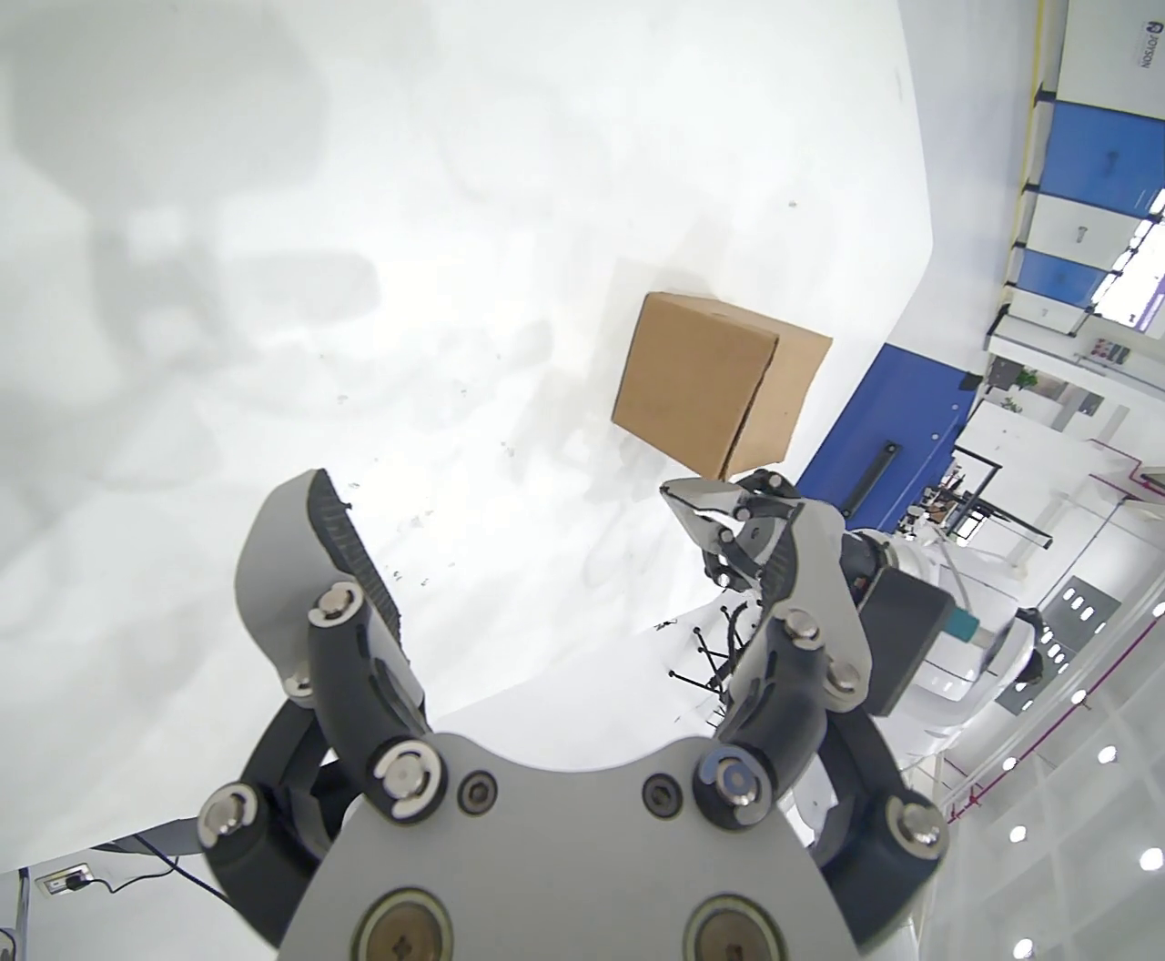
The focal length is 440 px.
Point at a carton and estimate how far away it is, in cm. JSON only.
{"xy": [710, 401], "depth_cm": 23.6}
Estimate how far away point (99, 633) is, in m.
0.150
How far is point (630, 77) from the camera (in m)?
0.171
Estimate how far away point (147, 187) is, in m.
0.103
